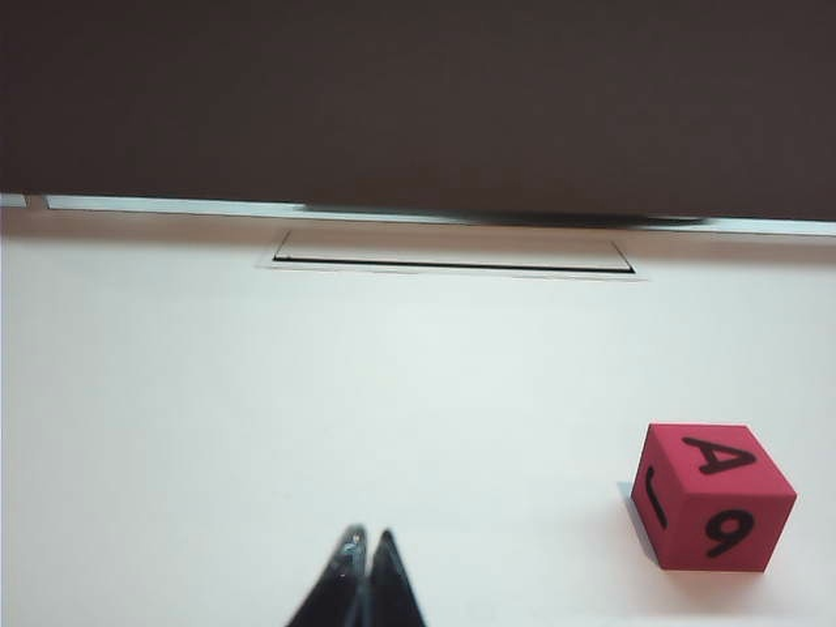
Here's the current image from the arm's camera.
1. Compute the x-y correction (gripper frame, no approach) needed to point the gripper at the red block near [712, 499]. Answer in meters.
0.136 m to the right; 0.124 m down
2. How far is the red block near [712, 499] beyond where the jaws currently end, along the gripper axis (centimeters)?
13.2 cm
